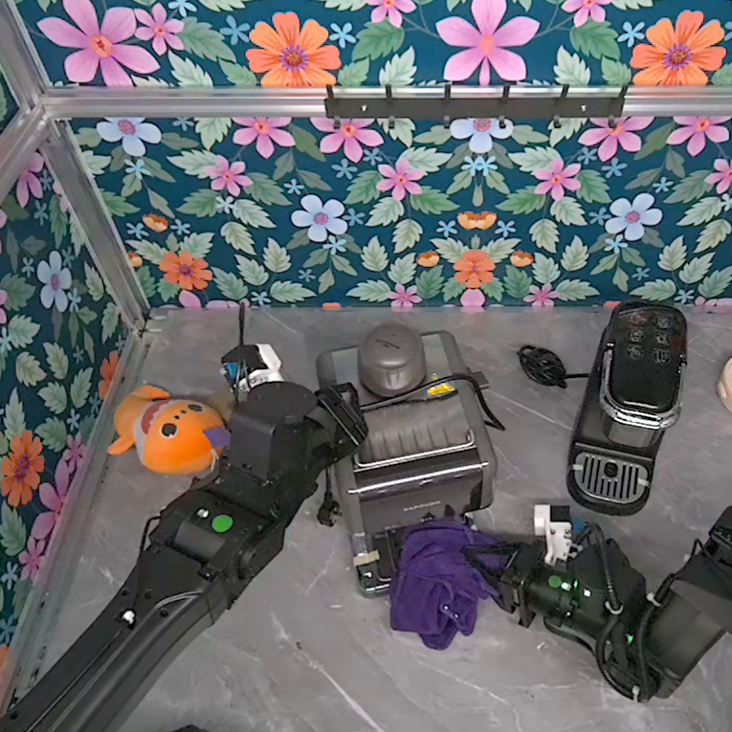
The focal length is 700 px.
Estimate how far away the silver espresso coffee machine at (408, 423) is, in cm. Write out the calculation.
Real size ~ 21.0 cm
Edges: (398, 325), (418, 521)
Size in the image = sqrt((418 - 398)**2 + (521 - 325)**2) = 197 px
Distance = focal length * real size / size in the image = 700 * 21.0 / 197 = 74.6 cm
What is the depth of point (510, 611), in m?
0.832
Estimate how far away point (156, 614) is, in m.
0.482
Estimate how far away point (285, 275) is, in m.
1.206
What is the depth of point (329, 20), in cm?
88.0
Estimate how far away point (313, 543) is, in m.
0.956
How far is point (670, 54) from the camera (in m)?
0.917
